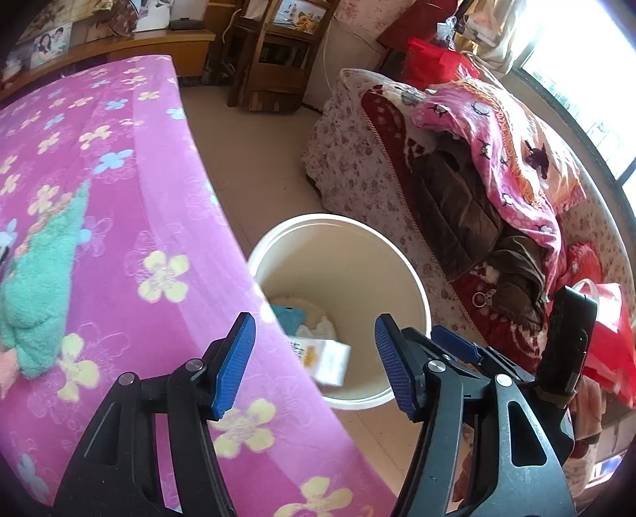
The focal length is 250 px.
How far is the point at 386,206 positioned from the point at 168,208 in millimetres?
575

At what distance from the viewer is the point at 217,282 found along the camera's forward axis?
15.5 cm

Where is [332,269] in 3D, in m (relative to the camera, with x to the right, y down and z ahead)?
(0.032, 0.018, 0.444)

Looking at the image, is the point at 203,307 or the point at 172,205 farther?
the point at 172,205

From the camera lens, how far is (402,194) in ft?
1.846

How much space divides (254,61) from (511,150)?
1.113 meters

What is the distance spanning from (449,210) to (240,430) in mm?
521

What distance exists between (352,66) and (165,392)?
1.620 meters

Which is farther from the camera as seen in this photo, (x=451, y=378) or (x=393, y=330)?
(x=393, y=330)

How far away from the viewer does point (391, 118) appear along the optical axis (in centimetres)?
52.4

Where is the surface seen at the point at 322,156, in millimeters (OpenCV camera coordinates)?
(28, -372, 824)

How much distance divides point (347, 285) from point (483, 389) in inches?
15.64

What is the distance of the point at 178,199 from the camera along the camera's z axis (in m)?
0.176

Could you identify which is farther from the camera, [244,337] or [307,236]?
[307,236]

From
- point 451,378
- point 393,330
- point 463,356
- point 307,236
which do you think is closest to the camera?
point 451,378

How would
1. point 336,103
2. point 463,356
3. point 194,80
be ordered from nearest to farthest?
point 463,356
point 336,103
point 194,80

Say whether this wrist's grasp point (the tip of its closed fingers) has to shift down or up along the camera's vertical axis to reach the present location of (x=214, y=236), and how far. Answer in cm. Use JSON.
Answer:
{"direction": "up", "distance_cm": 5.2}

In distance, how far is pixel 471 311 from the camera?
46.9 cm

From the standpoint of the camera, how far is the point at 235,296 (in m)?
0.156

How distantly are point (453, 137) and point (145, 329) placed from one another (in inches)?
22.96

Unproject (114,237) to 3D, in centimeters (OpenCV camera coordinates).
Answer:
(-14.8, -1.6, 13.5)

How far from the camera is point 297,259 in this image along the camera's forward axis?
0.409 metres

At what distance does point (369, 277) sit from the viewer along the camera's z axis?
0.419 meters

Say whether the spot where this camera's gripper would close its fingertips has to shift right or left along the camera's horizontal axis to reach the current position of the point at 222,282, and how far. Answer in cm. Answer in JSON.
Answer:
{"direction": "left", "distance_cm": 6.2}

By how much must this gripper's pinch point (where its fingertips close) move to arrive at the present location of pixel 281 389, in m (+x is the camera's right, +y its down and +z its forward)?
(-0.020, 0.045, 0.004)

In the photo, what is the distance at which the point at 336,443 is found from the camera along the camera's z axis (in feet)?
0.413

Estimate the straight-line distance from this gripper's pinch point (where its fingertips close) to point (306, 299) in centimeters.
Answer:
40.3
